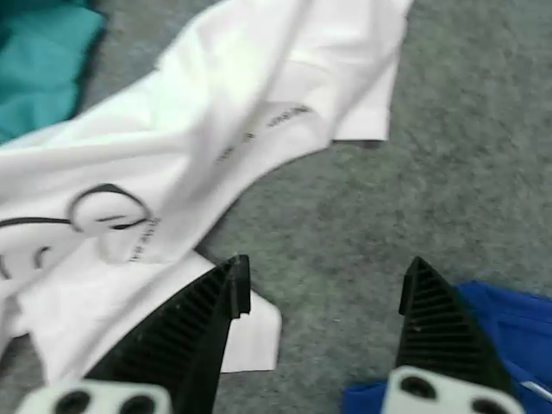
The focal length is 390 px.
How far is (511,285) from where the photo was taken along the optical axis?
22.0 centimetres

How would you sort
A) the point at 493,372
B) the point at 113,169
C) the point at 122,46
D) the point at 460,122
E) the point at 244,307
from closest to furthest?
the point at 493,372, the point at 244,307, the point at 113,169, the point at 122,46, the point at 460,122

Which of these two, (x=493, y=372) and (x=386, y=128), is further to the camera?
(x=386, y=128)

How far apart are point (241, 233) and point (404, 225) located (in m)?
0.086

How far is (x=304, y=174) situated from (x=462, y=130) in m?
0.088

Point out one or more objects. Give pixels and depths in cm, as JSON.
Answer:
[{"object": "teal shirt", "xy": [39, 60], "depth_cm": 17.1}]

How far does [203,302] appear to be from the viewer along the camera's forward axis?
106mm

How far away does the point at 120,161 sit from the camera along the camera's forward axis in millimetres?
147

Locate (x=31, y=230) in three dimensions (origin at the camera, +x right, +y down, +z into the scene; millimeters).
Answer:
(-88, 10, 147)

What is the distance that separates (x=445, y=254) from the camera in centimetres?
21.3

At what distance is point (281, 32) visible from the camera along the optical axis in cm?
17.9

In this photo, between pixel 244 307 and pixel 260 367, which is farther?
pixel 260 367

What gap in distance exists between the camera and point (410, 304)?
0.106m

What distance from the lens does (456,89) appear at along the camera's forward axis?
0.679 ft

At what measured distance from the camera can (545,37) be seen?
0.210 meters

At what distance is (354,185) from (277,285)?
0.066 metres

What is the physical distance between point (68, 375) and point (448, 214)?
0.203 metres

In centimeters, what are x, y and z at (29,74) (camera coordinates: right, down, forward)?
(-10.3, -5.6, 17.1)
